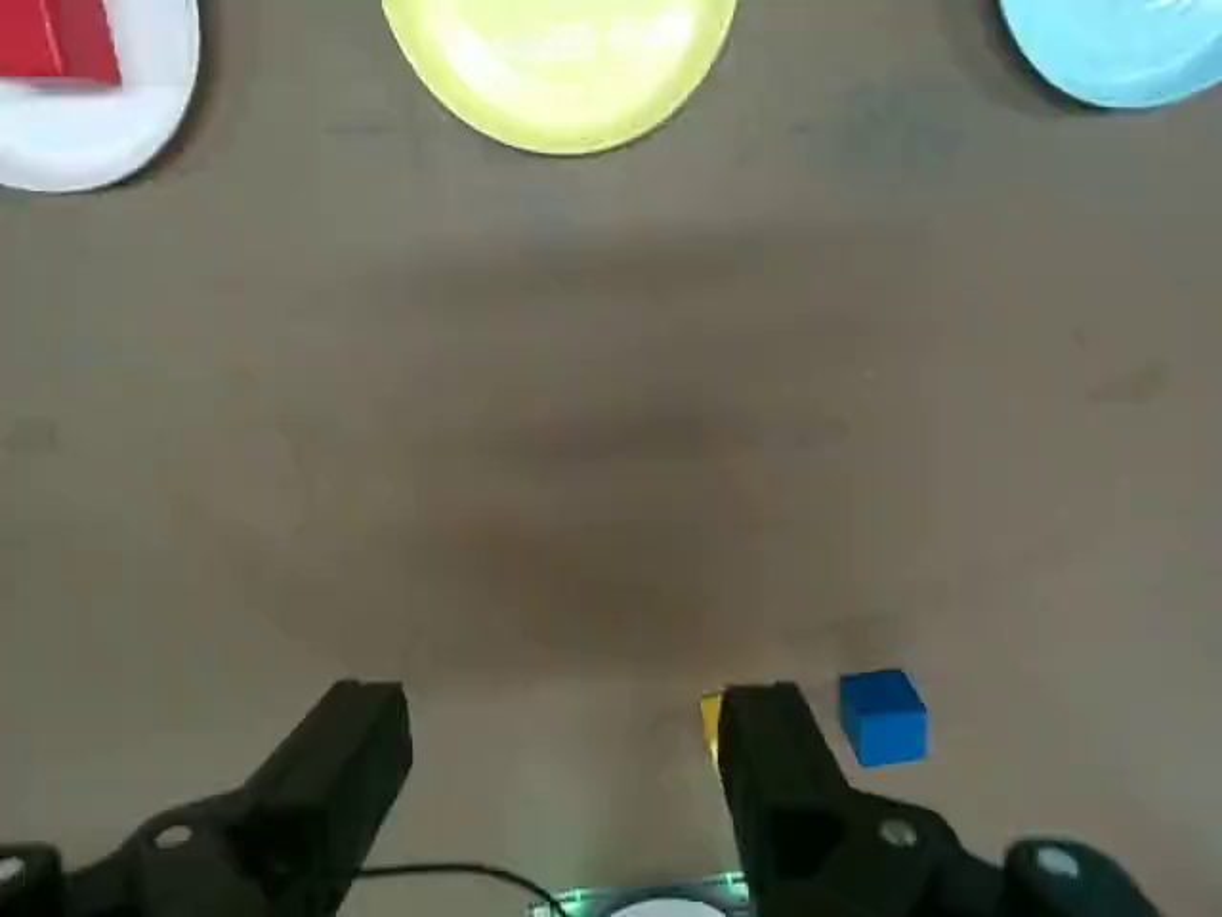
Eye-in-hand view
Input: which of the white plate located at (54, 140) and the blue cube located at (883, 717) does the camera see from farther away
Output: Farther: the blue cube
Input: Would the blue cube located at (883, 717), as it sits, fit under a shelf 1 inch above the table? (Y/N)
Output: N.
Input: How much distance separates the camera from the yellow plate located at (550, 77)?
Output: Looks like 16 inches.
